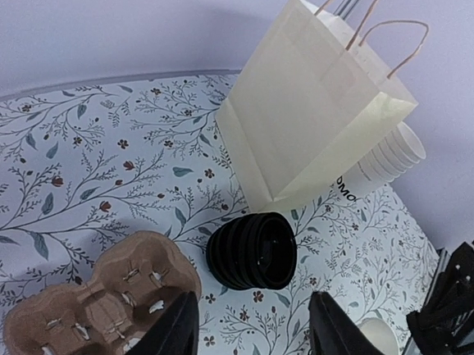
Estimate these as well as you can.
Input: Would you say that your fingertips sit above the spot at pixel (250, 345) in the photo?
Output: Yes.
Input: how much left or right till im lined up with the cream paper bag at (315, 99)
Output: Right: 7.1 cm.
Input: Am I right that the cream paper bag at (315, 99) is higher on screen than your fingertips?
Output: Yes.
